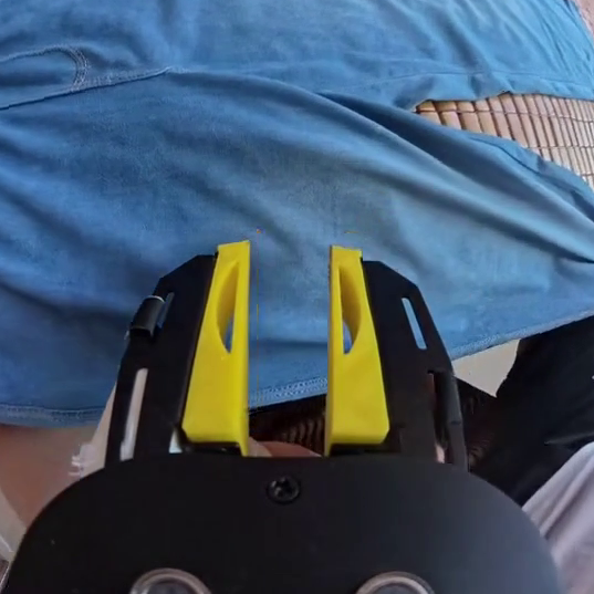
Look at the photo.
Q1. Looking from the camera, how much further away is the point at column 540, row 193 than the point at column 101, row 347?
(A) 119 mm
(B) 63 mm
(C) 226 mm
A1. (B) 63 mm

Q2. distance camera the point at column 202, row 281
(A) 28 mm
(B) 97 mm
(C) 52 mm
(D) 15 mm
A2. (B) 97 mm

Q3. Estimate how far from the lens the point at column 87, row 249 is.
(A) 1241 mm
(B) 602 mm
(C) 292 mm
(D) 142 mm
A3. (D) 142 mm

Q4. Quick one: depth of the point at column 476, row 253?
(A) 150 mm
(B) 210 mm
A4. (B) 210 mm

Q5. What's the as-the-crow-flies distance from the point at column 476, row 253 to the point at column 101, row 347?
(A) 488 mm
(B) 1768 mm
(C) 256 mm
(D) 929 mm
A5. (C) 256 mm

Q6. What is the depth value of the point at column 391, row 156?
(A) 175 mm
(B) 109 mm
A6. (A) 175 mm

